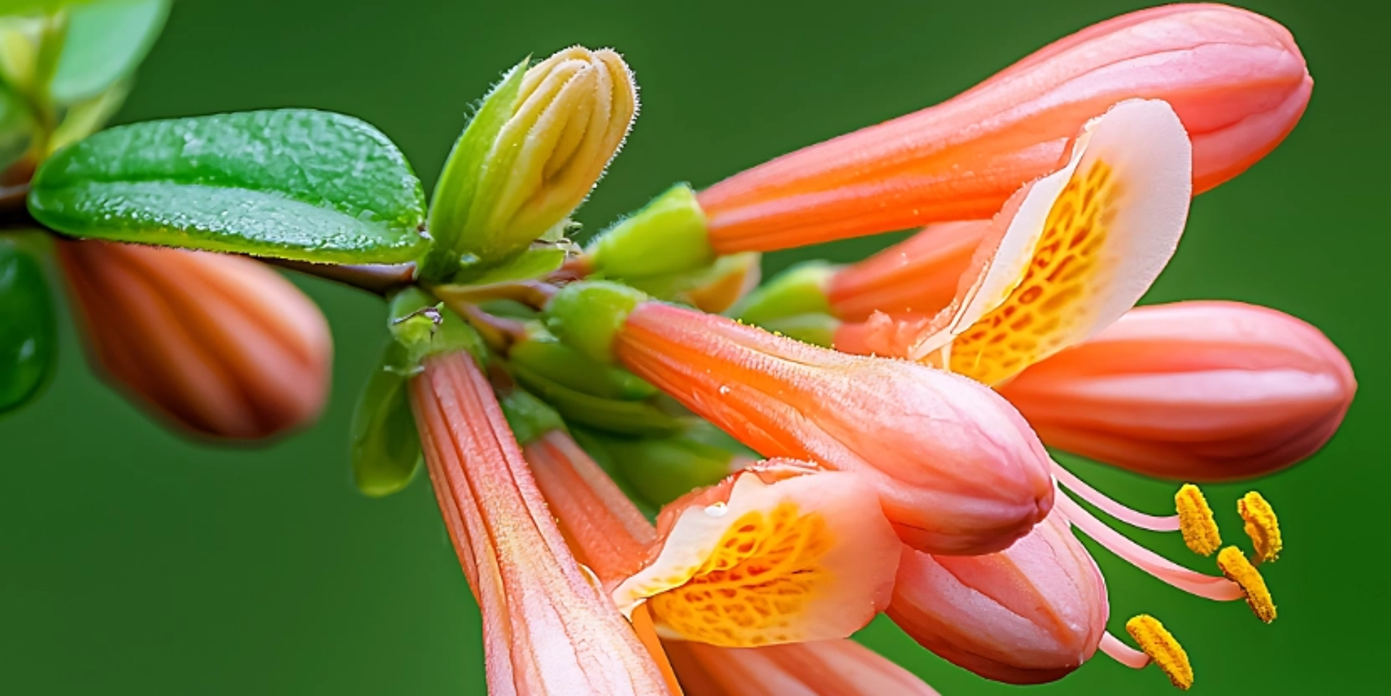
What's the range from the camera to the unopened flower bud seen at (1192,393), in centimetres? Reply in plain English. The camera sees the unopened flower bud seen at (1192,393) at a depth of 14.5 cm.
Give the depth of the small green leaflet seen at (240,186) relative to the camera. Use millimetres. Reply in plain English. The small green leaflet seen at (240,186) appears at a camera distance of 133 mm.
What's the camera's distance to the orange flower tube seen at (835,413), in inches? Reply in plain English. The orange flower tube seen at (835,413) lies at roughly 5.0 in from the camera.
